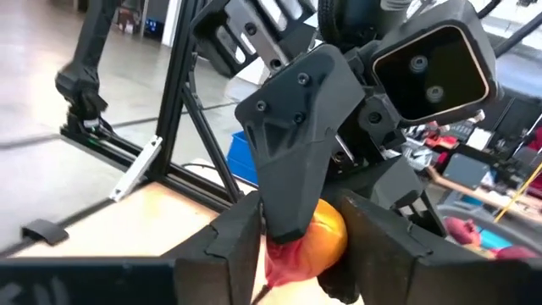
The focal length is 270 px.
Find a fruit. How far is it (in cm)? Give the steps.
Location: (309, 244)
Opposite edges: (265, 274), (343, 220)
Size in the image = sqrt((343 - 265)**2 + (274 - 220)**2) = 95 px
Real size ~ 3.3 cm
Depth = focal length * real size / size in the image = 270 * 3.3 / 95 = 9.4 cm
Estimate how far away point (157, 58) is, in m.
5.328
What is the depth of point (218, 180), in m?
0.673
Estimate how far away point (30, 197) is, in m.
1.509
